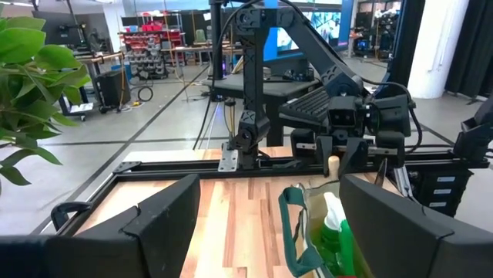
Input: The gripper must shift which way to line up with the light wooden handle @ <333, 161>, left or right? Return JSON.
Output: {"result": "right"}
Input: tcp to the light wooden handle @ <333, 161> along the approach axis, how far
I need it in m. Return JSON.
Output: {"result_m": 0.257}
